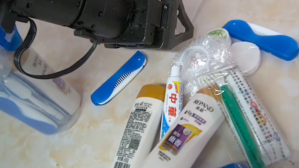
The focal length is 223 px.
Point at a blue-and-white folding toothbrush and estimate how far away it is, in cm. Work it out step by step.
Pixel: (120, 79)
Edges: (93, 104), (145, 55)
Size in pixels = sqrt((145 - 93)^2 + (104 - 55)^2) = 71 px
True size ≈ 9.9 cm
Distance from the camera = focal length * true size / size in pixels = 223 * 9.9 / 71 = 31.1 cm
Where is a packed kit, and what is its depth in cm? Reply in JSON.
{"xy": [35, 108], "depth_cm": 27.6}
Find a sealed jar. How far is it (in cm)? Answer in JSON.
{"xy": [68, 97], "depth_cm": 31.0}
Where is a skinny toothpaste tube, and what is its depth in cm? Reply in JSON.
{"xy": [173, 103], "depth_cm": 25.1}
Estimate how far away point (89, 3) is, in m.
0.21
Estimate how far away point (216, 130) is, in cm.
23.7
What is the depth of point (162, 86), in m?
0.30
